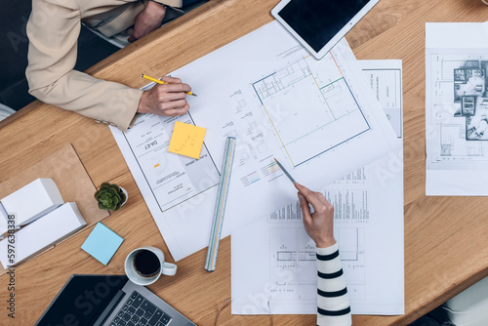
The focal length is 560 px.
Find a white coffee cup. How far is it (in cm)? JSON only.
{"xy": [140, 273], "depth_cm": 131.5}
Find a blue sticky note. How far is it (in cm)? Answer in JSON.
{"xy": [102, 243], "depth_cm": 135.3}
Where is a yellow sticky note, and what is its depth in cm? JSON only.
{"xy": [186, 140], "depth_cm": 134.4}
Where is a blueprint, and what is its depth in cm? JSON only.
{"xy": [262, 130], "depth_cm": 134.1}
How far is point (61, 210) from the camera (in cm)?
132.9
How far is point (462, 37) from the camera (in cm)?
131.3
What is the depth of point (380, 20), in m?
1.316
